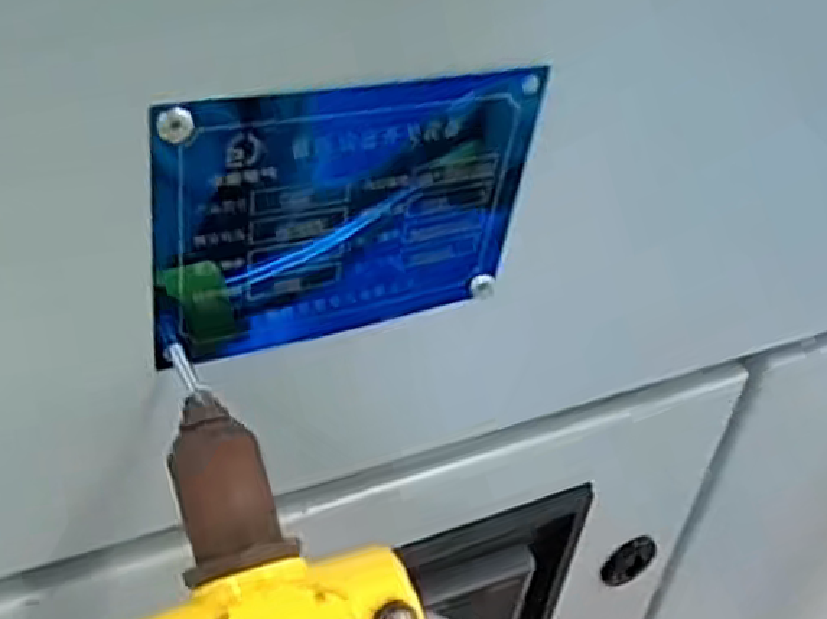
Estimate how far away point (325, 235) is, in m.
0.23
